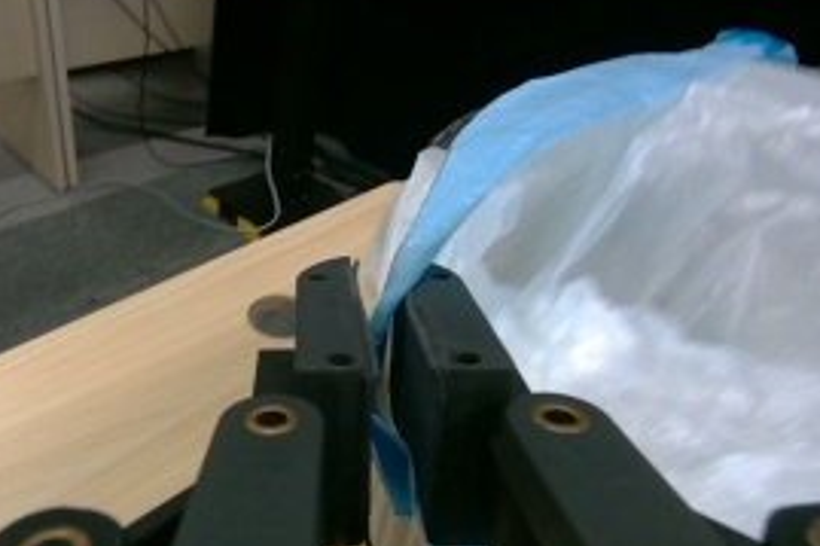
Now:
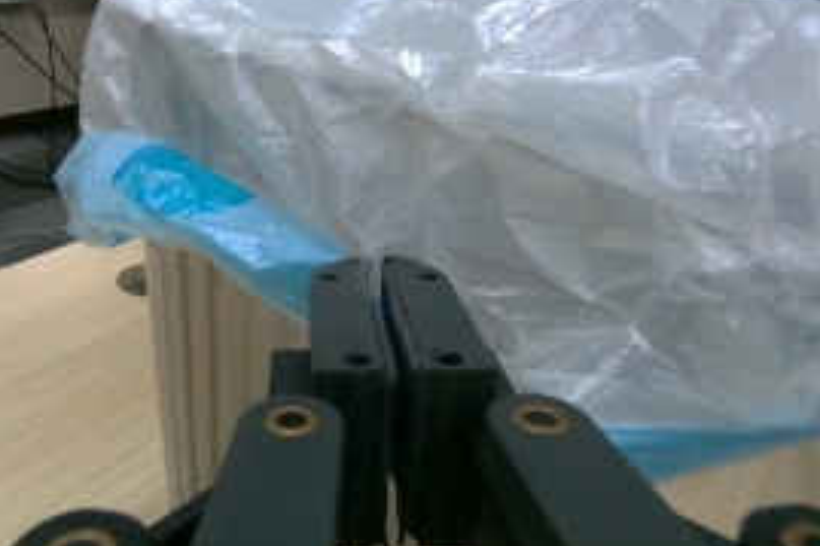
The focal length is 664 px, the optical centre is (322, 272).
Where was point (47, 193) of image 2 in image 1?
[135, 138]
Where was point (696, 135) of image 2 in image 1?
out of view
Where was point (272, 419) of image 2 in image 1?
on the gripper
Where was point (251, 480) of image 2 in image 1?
on the gripper
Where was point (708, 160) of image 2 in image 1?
out of view
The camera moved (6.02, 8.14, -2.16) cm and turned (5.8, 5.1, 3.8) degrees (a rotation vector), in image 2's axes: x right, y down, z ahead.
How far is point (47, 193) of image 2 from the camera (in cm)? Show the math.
In image 1: (135, 138)
Lens distortion: small
Corrected for the turn = (135, 138) rotated by (-5.8, -5.1, -3.8) degrees = (66, 219)
Parallax in y = 219 - 193 = 26 px
Pixels from centre = 219 - 272 = -53 px
Depth = (focal length * move down - pixels from centre * move ahead) / parallax = (664 * 8.14 - (-53) * (-2.16)) / 26 = (5404.96 - 114.48) / 26 = 5290.48 / 26 = 203.5 cm
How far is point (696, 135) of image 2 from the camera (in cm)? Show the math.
In image 1: out of view, so can't triangulate
Depth ~ 11.2 cm
